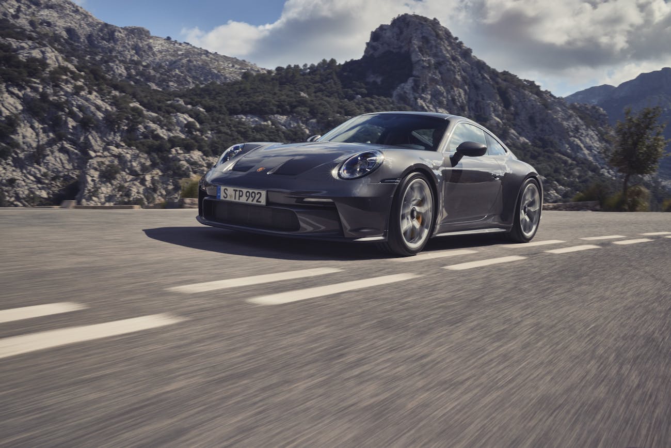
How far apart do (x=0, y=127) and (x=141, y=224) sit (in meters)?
47.8

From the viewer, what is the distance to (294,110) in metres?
79.9

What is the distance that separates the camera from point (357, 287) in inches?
144

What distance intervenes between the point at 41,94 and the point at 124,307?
193 feet

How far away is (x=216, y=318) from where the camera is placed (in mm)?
2732

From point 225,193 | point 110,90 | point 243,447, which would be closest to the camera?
point 243,447

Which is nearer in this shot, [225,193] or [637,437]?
[637,437]

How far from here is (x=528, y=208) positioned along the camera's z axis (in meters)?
6.95

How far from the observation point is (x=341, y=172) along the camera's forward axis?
4836 mm

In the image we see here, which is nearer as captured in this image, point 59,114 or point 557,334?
point 557,334

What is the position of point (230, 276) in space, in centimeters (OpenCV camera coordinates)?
(-62, 31, 371)

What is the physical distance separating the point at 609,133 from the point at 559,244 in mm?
22629

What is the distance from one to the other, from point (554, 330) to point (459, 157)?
114 inches

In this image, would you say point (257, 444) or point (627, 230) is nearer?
point (257, 444)

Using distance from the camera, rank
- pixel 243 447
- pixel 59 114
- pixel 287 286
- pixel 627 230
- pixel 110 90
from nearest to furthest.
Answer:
1. pixel 243 447
2. pixel 287 286
3. pixel 627 230
4. pixel 59 114
5. pixel 110 90

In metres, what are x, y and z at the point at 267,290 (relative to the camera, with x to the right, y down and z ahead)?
(-0.37, 0.36, 3.37)

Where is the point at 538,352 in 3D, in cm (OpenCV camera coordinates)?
(84, 53, 259)

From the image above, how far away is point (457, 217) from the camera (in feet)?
18.9

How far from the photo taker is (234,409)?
1.74 meters

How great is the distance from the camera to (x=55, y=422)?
61.4 inches

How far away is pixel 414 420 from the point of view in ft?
5.78

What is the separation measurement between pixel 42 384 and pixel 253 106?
7922 centimetres

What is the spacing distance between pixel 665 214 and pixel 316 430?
19151 millimetres
